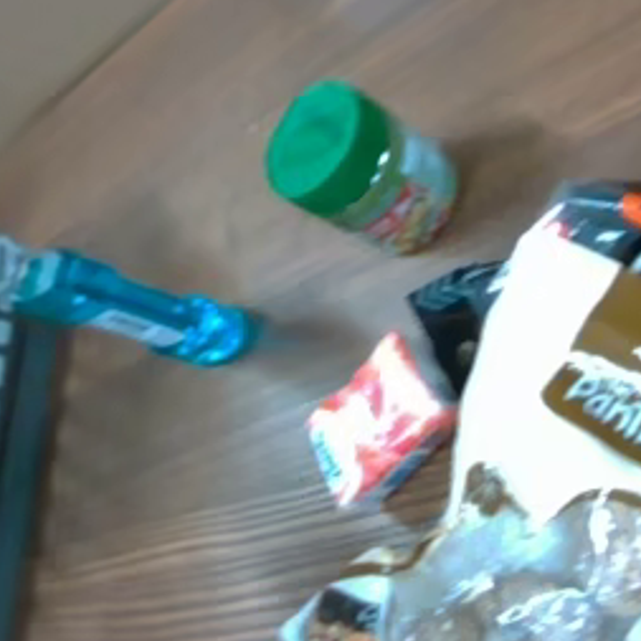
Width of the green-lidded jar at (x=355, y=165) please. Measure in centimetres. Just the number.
5.7

